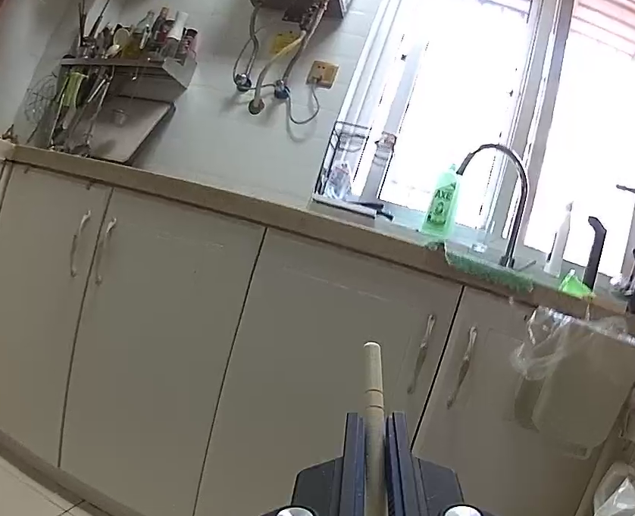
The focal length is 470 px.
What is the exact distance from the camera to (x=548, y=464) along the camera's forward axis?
2.313 feet

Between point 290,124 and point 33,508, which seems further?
point 290,124

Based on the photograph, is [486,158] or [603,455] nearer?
[603,455]

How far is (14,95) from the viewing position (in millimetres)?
1460

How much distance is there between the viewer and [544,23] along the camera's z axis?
1491 mm

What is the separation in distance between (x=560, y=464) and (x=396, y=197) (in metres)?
1.01

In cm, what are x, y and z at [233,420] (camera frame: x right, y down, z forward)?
(-16.8, 30.9, 85.3)

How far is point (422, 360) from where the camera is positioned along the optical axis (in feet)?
2.56

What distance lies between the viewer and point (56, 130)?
1.44 meters

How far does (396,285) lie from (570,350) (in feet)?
1.06

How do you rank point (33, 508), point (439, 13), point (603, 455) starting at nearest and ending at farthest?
point (603, 455) → point (33, 508) → point (439, 13)

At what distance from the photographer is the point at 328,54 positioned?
1.48 meters

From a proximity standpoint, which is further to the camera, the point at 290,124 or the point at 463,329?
the point at 290,124

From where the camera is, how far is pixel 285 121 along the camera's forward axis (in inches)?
58.19

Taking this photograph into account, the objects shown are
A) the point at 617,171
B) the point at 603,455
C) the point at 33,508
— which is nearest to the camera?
the point at 603,455

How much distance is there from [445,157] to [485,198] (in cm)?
19.4

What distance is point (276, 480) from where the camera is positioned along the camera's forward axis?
0.83 m

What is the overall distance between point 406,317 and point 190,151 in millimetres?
1032

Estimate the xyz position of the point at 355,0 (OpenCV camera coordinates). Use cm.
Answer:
(11.2, -92.4, 148.5)

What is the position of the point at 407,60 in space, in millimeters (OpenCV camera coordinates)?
(307, -721, 1570)

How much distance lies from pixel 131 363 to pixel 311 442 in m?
0.41

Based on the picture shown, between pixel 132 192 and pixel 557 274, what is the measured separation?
121.3 centimetres

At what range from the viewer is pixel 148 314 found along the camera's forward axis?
903 mm
